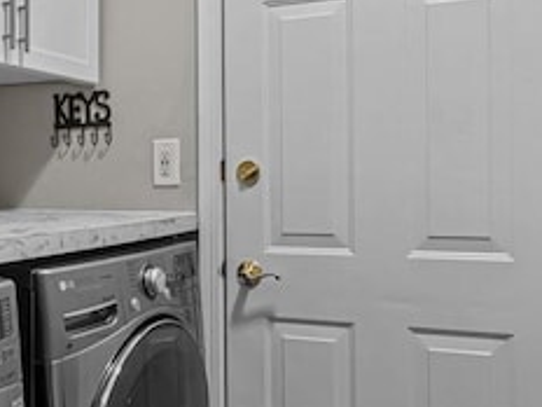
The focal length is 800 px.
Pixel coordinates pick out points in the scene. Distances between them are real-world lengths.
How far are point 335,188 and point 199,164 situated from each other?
1.23 feet

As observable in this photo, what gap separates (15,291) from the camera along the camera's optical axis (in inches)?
50.2

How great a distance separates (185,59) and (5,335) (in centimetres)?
113

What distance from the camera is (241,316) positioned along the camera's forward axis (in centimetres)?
210

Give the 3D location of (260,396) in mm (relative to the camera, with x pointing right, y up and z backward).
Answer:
(-34, -495, -2085)

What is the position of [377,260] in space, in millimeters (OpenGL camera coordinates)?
(247, -135, -1957)

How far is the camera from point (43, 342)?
1320 millimetres

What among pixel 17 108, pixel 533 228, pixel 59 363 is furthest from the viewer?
pixel 17 108

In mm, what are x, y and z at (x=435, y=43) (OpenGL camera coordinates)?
(374, 372, -1889)

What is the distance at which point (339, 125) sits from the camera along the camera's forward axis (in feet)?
6.49

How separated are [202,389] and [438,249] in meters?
0.64

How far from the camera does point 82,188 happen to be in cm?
225

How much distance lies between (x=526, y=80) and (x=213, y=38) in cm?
77

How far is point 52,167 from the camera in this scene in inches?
89.7

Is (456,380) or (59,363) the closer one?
(59,363)

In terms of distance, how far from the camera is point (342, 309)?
2.00m

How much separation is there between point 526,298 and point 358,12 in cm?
76

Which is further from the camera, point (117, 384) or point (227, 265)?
point (227, 265)

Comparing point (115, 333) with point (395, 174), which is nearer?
point (115, 333)

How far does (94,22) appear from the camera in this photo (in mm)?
2181

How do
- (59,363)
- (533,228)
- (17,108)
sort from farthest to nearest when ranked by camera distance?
(17,108) > (533,228) > (59,363)

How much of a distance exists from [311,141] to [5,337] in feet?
3.39

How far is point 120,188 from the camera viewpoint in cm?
221
